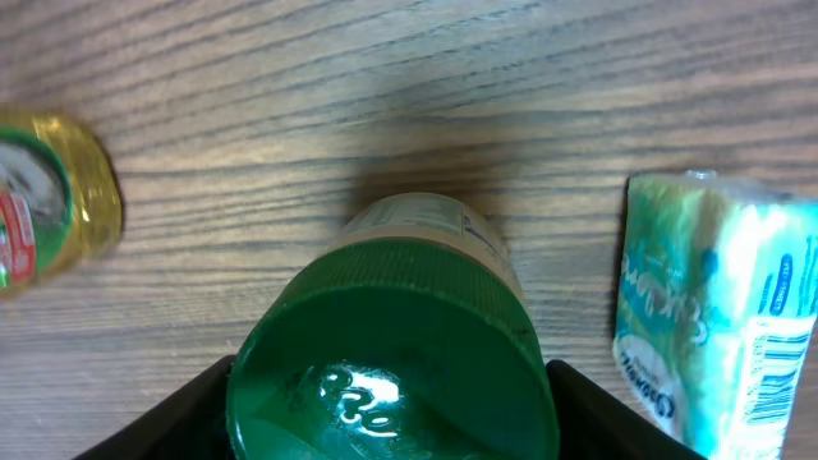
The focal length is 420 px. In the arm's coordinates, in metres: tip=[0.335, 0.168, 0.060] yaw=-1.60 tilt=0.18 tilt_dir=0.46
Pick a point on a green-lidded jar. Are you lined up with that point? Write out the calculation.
Green-lidded jar: at (390, 369)
Where the gripper would land: (404, 380)
Gap right in the picture ≈ -0.001 m
Gap up in the picture ≈ 0.018 m
Picture right, in the arm's axes = (cos(yaw), sin(yaw)) = (cos(-1.60), sin(-1.60)) = (-0.029, -1.000)
Picture up, in the arm's axes = (-sin(yaw), cos(yaw)) = (1.000, -0.029)
Move = gap right × picture right + gap up × picture up = -0.001 × (-0.029, -1.000) + 0.018 × (1.000, -0.029) = (0.018, 0.000) m
New position = tip + move = (0.335, 0.168) + (0.018, 0.000) = (0.353, 0.168) m
Distance to move = √(0.018² + 0.000²) = 0.018 m
Lined up (within 0.02 m)? 0.018 < 0.02, so yes
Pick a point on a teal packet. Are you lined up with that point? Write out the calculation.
Teal packet: at (717, 308)
Where the gripper would land: (404, 380)
Gap right in the picture ≈ 0.076 m
Gap up in the picture ≈ 0.013 m
Picture right, in the arm's axes = (cos(yaw), sin(yaw)) = (cos(-1.60), sin(-1.60)) = (-0.029, -1.000)
Picture up, in the arm's axes = (-sin(yaw), cos(yaw)) = (1.000, -0.029)
Move = gap right × picture right + gap up × picture up = 0.076 × (-0.029, -1.000) + 0.013 × (1.000, -0.029) = (0.011, -0.076) m
New position = tip + move = (0.335, 0.168) + (0.011, -0.076) = (0.346, 0.092) m
Distance to move = √(0.011² + (-0.076)²) = 0.077 m
Lined up (within 0.02 m)? 0.077 ≥ 0.02, so no
